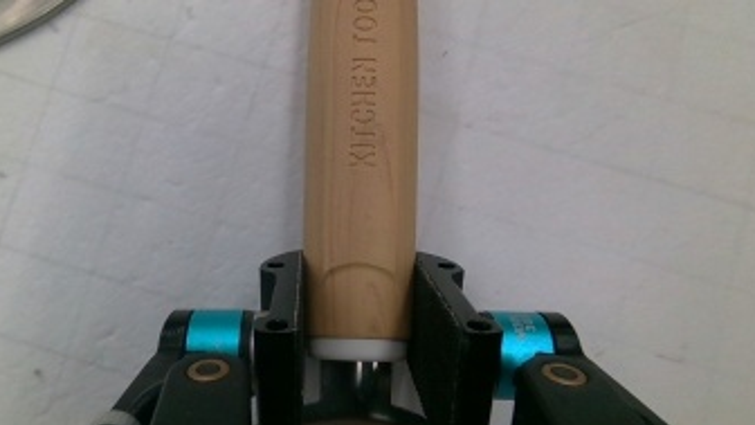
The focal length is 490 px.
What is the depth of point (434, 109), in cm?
11.6
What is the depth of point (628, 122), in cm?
11.6
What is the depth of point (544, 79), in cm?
11.7
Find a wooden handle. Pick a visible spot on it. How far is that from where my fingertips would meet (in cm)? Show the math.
Where the fingertips would meet: pixel (352, 302), depth ~ 11.4 cm
Wooden handle: pixel (360, 77), depth ~ 8.5 cm
Forward = object depth - fingertip depth = 8.5 - 11.4 = -2.9 cm
Right of the fingertips ~ -0.1 cm
Down from the fingertips ~ -4.1 cm
Total distance = sqrt(forward**2 + right**2 + down**2) = sqrt((-2.9)**2 + (-0.1)**2 + (-4.1)**2) = 5.0 cm
